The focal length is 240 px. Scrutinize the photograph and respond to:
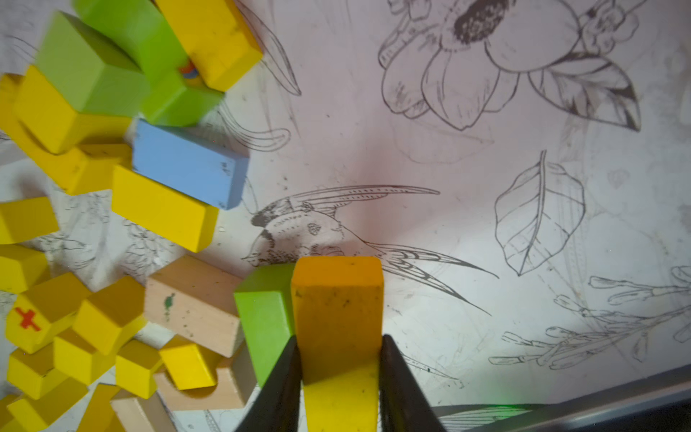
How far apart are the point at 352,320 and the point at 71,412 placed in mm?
345

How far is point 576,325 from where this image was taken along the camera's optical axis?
0.432 feet

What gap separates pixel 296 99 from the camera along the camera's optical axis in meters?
0.130

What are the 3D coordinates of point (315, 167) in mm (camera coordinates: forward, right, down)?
(137, -13, -23)

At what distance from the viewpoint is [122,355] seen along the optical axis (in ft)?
0.600

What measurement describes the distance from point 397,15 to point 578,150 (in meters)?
0.102

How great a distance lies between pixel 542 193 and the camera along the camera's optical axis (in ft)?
0.392

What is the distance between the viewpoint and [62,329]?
179mm

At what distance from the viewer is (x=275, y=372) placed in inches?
2.98

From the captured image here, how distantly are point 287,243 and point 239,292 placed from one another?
3.7 cm

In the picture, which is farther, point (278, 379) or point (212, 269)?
point (212, 269)

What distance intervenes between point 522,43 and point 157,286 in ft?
0.715

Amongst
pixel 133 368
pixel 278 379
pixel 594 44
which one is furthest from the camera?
pixel 133 368

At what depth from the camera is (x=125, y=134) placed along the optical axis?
0.153 meters

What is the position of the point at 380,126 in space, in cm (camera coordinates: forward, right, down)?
(12.6, 2.1, -4.1)

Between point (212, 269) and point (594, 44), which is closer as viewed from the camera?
point (594, 44)

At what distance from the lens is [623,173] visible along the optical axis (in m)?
0.112

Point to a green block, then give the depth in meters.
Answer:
[265,314], 0.130 meters
